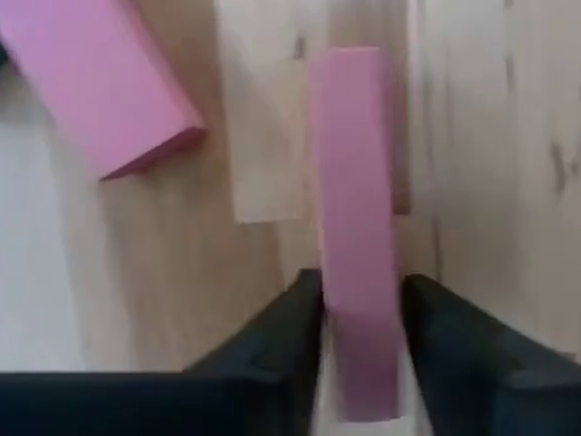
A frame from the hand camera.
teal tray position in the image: Not in the image
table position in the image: column 563, row 175
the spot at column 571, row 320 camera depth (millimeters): 96
